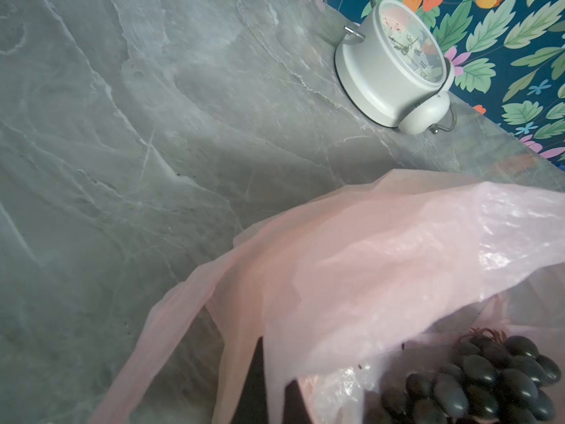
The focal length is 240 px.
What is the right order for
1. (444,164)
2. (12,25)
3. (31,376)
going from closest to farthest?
(31,376) → (12,25) → (444,164)

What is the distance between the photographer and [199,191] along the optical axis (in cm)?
15.4

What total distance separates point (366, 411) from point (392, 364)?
0.031 metres

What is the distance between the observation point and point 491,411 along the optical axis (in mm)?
128

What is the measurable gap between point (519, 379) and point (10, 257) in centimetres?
26.2

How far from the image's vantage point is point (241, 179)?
0.561ft

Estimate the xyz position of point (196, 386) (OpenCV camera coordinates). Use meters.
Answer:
(-0.045, 0.085, 0.123)

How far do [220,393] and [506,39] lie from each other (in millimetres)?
546

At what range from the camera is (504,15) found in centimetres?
34.1

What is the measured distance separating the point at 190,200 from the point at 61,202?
0.064 metres

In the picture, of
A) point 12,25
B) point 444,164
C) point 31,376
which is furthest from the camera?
point 444,164

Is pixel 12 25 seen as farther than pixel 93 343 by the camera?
Yes

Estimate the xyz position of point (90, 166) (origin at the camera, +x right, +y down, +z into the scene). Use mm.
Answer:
(-108, -24, 129)

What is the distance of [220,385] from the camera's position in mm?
126

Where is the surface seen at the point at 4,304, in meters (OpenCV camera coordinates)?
(-0.122, 0.038, 0.098)

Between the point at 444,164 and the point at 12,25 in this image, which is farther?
the point at 444,164

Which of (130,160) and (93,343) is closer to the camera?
(93,343)

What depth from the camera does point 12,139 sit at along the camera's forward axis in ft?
0.382

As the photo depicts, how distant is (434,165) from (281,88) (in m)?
0.216

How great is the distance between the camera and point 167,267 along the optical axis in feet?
0.434

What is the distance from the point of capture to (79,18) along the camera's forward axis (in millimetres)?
151

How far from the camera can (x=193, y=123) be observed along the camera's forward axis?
16.6cm

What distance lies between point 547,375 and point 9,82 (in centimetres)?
33.7
